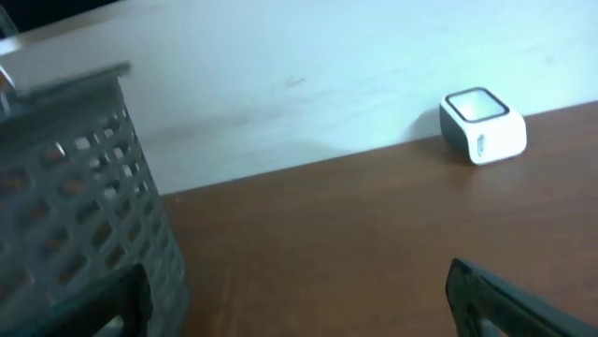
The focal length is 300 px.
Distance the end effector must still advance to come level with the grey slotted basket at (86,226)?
Approx. 0.11 meters.
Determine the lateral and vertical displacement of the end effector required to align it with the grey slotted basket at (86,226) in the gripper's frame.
0.16 meters left, 0.06 meters down.
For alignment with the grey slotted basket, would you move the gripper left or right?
Left.
